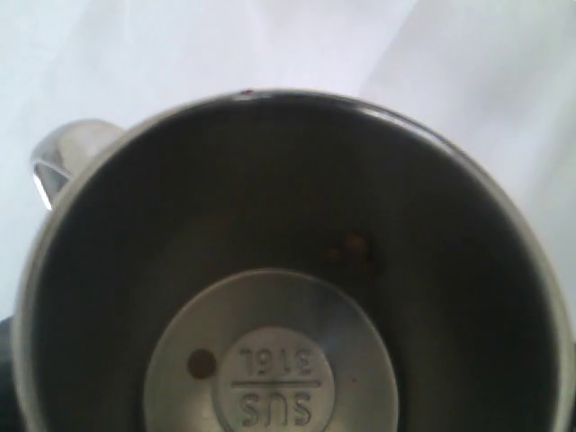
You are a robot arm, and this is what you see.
- For this image, determine the depth of the surface at (103, 80).
- Approximately 32.5 centimeters.
- What's the depth of the surface at (157, 54) in this frame?
- Approximately 32.6 centimeters.
- What distance separates the surface at (507, 112) from the camera?
- Approximately 37.3 centimeters.
- In the actual world, the surface at (490, 43) is how far from the surface at (106, 114)?
- Approximately 30.4 centimeters.
- Any idea how far the surface at (103, 80) is from the surface at (405, 84)?
- Approximately 23.0 centimeters.
- I'd like the distance from the camera to the surface at (106, 114).
- Approximately 33.0 centimeters.
